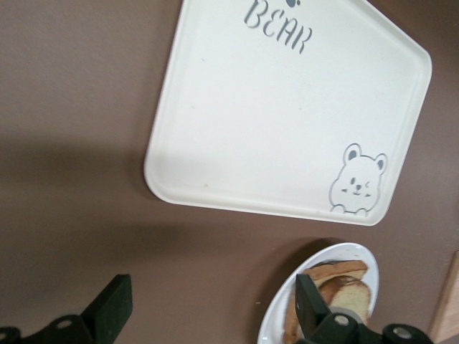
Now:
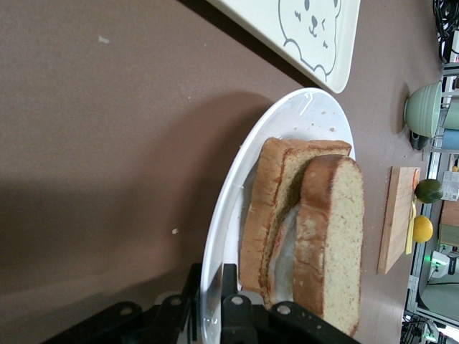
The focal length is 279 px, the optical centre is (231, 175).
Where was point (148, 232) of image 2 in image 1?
[246, 302]
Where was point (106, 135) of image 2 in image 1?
[237, 269]
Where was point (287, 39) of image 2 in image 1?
[334, 205]
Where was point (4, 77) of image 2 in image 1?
[214, 259]
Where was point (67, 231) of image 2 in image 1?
[220, 301]
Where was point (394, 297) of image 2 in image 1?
out of view
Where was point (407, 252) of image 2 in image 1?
out of view
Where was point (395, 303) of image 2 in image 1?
out of view
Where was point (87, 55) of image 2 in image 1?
[236, 246]
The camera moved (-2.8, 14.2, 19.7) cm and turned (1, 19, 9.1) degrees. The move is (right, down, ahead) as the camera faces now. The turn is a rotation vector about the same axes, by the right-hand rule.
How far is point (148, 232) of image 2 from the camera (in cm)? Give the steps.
In image 1: (246, 302)
Lens distortion: small
Without the rotation = (246, 302) rotated by (-1, -19, -9.1) degrees = (173, 315)
Shift in y = 315 - 232 = 83 px
Pixels from centre = 315 - 175 = 140 px
Depth = (focal length * move down - pixels from centre * move ahead) / shift = (279 * 14.2 - 140 * 19.7) / 83 = (3961.8 - 2758) / 83 = 1203.8 / 83 = 14.5 cm
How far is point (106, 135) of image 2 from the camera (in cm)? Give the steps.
In image 1: (237, 269)
Lens distortion: small
Without the rotation = (237, 269) rotated by (-1, -19, -9.1) degrees = (158, 284)
Shift in y = 284 - 135 = 149 px
Pixels from centre = 284 - 175 = 109 px
Depth = (focal length * move down - pixels from centre * move ahead) / shift = (279 * 14.2 - 109 * 19.7) / 149 = (3961.8 - 2147.3) / 149 = 1814.5 / 149 = 12.2 cm
